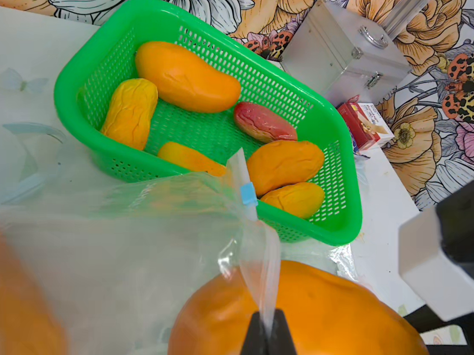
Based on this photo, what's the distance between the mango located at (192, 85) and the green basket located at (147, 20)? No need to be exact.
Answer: About 10 centimetres, straight-line.
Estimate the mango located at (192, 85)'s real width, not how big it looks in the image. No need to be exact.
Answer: roughly 8 centimetres
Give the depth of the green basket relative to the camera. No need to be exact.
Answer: The camera is 39 centimetres from the green basket.
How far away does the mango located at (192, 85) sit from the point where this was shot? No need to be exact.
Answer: Depth: 41 centimetres.
